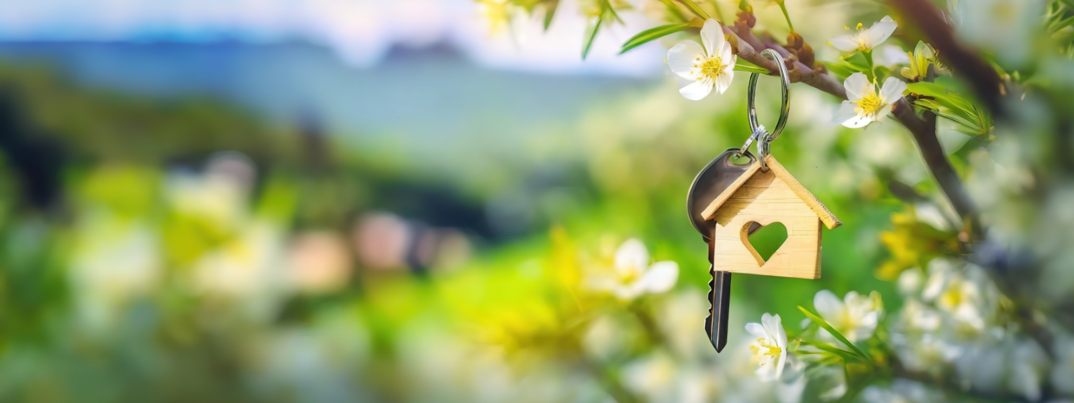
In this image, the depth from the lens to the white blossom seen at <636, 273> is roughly twenty-seven centimetres.
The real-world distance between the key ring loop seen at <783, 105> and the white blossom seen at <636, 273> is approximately eleven centimetres.
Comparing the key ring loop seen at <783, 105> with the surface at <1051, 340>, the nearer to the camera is the key ring loop seen at <783, 105>.
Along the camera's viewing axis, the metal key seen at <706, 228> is twenty centimetres out.
